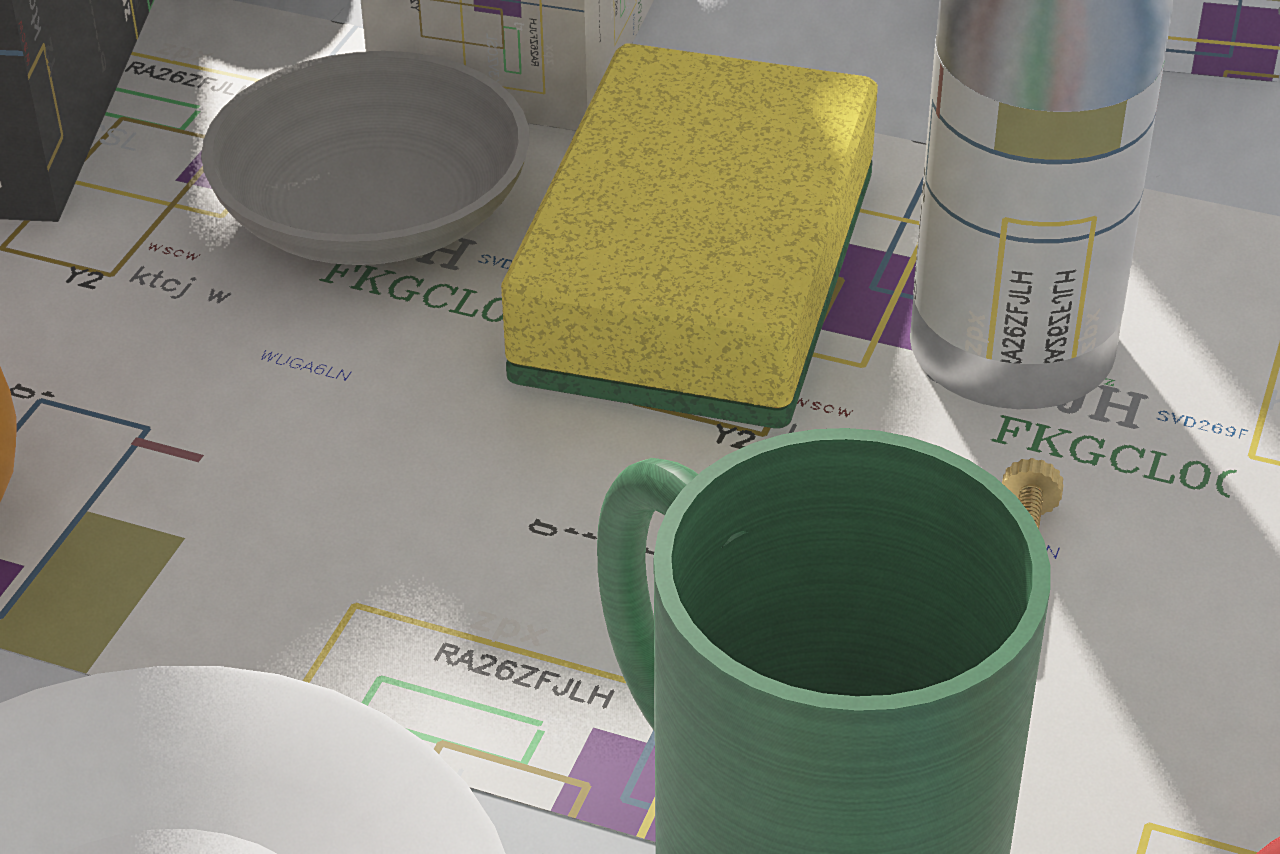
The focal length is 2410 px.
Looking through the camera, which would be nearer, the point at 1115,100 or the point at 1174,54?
the point at 1115,100

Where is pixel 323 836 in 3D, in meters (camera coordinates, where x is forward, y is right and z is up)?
(0.496, -0.065, -0.084)

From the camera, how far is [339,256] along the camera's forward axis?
0.627 metres

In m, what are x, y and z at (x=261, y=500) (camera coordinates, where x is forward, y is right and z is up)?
(0.582, -0.091, -0.018)

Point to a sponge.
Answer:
[692,236]

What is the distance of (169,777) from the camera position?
0.507 m

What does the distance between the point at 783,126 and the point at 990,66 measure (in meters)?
0.105

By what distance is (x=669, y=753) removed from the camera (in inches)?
16.70

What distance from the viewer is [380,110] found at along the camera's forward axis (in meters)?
0.686

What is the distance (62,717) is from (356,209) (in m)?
0.199

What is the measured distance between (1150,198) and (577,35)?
166 millimetres

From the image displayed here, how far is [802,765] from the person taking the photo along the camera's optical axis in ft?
1.300

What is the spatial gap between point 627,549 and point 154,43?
0.327m

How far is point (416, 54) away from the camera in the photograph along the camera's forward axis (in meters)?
0.683

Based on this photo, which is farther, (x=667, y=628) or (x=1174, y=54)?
(x=1174, y=54)

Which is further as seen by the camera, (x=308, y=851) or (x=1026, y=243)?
(x=1026, y=243)

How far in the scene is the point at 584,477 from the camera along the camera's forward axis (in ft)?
1.927

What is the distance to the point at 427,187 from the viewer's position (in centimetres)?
66.9
